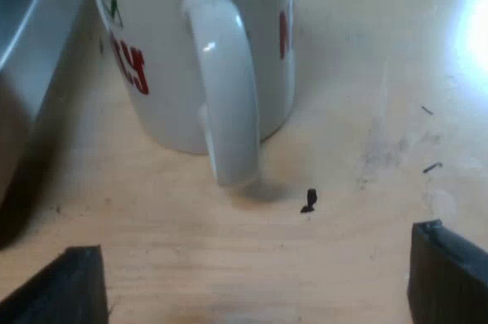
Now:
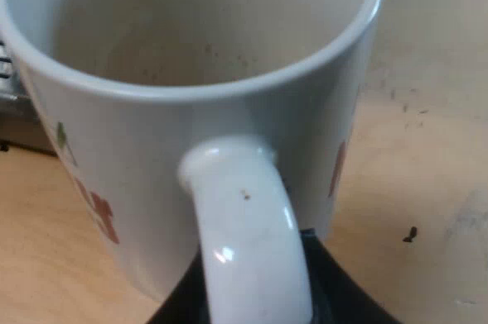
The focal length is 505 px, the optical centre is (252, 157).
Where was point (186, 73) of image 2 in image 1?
out of view
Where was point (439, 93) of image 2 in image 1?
hidden
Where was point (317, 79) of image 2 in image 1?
moved
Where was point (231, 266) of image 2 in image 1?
moved
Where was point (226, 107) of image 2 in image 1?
moved
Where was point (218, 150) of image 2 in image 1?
moved
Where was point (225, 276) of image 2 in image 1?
moved
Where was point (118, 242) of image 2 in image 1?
moved
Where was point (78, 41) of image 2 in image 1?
out of view
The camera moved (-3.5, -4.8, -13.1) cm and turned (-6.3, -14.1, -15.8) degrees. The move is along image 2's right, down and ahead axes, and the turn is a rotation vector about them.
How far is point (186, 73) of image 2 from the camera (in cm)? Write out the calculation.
Same point in image 1: out of view, so can't triangulate
Depth: about 17.2 cm
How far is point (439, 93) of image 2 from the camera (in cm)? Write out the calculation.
Same point in image 1: hidden, so can't triangulate
Depth: about 41.2 cm
